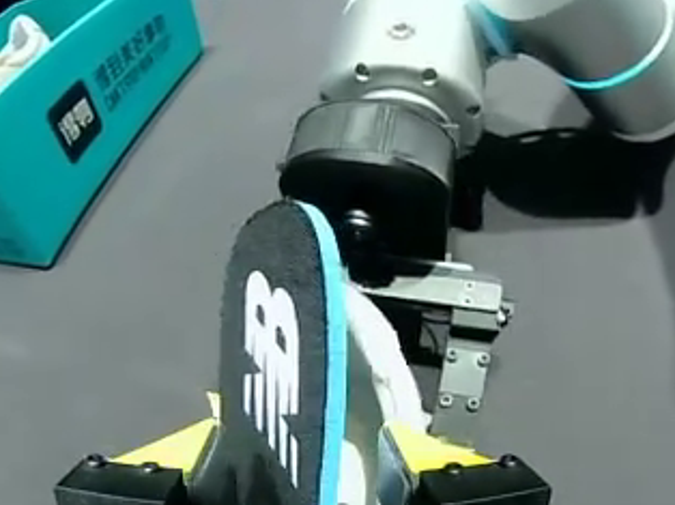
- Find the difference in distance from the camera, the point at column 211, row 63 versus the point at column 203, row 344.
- about 24.8 centimeters
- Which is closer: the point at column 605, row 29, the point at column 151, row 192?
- the point at column 605, row 29
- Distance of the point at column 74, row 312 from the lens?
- about 29.2 centimeters
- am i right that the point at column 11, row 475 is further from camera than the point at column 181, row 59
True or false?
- false
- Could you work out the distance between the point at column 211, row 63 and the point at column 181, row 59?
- about 4.6 centimeters
